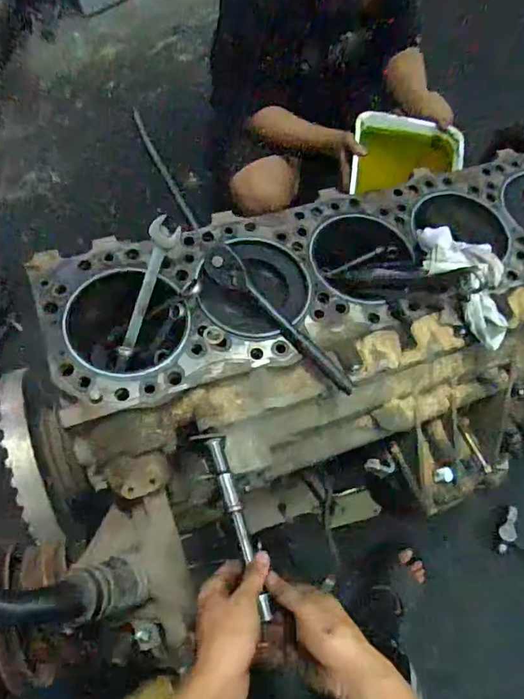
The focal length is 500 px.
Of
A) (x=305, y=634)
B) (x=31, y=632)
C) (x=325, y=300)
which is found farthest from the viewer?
(x=325, y=300)

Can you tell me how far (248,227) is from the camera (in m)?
0.672

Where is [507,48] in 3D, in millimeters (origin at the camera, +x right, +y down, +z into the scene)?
(485, -594, 998)

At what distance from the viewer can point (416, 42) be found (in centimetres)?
112.2

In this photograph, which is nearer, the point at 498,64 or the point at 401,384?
the point at 401,384

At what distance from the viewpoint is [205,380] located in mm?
577

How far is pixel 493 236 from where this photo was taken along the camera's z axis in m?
0.733

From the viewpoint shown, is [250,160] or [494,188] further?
[250,160]

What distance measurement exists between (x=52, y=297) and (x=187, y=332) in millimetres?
159

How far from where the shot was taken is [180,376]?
0.570 m

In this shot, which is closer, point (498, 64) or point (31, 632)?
point (31, 632)

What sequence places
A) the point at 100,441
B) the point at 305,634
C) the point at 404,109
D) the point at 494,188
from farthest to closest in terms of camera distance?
the point at 404,109
the point at 494,188
the point at 100,441
the point at 305,634

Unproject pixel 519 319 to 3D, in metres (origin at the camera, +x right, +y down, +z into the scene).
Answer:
(0.338, -0.039, 0.661)

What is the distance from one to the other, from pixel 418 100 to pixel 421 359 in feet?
2.596

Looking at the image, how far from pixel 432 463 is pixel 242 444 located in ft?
1.069

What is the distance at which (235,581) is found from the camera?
1.613 feet

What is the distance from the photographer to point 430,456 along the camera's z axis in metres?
0.752

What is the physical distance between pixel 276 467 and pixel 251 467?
5.5 cm

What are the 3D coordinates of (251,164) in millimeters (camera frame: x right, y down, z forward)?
(-23, -421, 1144)

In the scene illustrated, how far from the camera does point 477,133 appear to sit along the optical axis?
1.096 m

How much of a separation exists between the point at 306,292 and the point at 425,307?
5.98 inches

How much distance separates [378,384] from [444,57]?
856mm

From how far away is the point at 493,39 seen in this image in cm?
101.3
